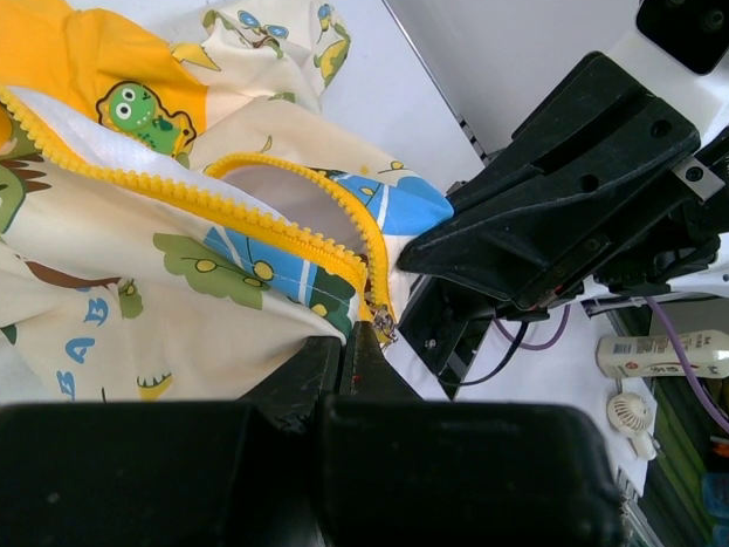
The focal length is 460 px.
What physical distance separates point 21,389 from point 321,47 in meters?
0.362

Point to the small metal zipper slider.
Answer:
[384,327]

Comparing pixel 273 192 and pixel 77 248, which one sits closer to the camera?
pixel 77 248

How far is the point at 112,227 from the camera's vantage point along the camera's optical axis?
5.92 inches

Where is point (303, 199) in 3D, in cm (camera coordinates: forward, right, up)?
(17.7, -2.3, 2.8)

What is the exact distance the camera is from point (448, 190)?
597mm

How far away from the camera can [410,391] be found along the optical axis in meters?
0.087

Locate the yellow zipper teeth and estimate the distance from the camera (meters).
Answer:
(227, 203), 0.137 meters

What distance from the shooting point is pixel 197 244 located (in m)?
0.148

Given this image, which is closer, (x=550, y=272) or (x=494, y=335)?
(x=550, y=272)

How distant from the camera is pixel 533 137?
188mm

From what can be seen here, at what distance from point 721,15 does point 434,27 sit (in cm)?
54.8

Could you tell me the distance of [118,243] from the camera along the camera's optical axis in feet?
0.494

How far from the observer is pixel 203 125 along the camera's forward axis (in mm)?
353

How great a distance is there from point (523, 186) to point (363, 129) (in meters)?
0.368

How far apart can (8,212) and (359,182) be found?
0.379ft

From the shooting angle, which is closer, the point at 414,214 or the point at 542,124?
the point at 414,214

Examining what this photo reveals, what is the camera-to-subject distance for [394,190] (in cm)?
16.8

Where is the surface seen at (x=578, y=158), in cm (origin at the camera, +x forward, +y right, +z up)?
(18.1, 8.5, 4.5)
